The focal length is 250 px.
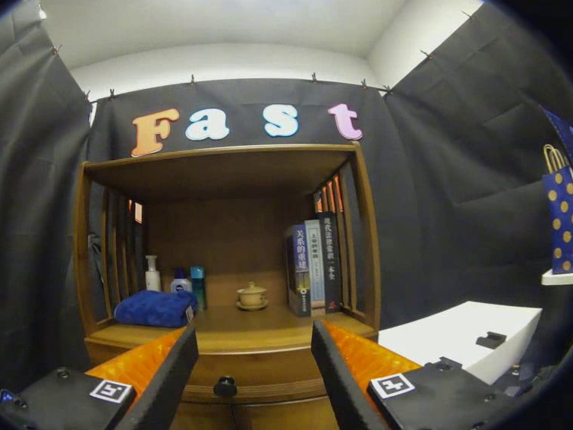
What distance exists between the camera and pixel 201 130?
1.21 metres

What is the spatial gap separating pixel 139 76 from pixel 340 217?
1.91m

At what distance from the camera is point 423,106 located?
4.129 ft

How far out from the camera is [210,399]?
32.8 cm

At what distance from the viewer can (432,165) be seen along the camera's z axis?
126.3 cm

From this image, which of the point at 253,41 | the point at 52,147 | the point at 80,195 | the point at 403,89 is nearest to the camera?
the point at 80,195

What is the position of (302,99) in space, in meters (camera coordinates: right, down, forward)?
(0.119, -0.816, 1.390)

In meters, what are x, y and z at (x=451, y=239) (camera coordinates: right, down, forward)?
(0.905, 0.135, 1.126)

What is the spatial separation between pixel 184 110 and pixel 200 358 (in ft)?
4.61

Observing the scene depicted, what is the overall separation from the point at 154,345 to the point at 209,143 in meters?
1.25

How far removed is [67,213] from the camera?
0.90 m

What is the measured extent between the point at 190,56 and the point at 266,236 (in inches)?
73.11

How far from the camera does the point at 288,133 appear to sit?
1.29m

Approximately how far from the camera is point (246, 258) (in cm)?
76.2

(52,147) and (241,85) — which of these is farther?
(241,85)

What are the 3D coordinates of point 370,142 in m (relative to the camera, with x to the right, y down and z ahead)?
(0.515, -0.498, 1.383)

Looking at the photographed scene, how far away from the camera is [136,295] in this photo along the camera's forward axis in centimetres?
53.1

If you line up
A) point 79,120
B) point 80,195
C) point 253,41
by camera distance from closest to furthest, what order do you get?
point 80,195 → point 79,120 → point 253,41

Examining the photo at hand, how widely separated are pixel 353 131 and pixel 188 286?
127.8 cm

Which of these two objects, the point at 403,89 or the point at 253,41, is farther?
the point at 253,41

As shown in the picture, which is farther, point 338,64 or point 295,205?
point 338,64

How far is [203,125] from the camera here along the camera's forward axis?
4.012 feet

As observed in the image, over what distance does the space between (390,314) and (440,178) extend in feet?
2.93
